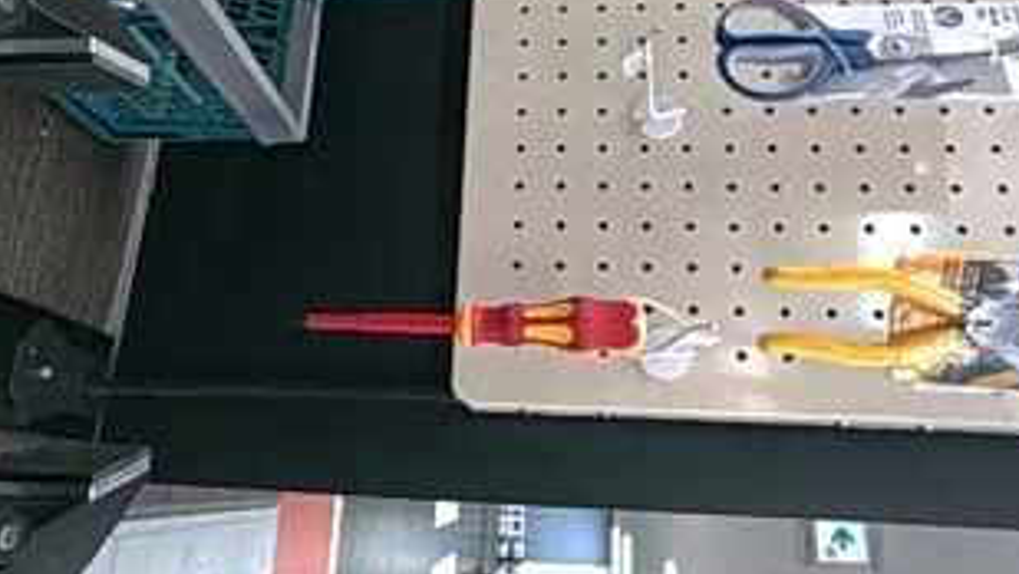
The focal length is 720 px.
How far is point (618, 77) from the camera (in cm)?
52.2
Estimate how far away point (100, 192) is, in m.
0.55
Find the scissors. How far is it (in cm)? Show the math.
Location: (799, 51)
Edges: (720, 49), (994, 49)
Size in pixels = 994 - 720 = 274 px
Physical size ~ 15.3 cm
Depth = focal length * physical size / size in pixels = 720 * 15.3 / 274 = 40.2 cm
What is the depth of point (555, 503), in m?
0.49
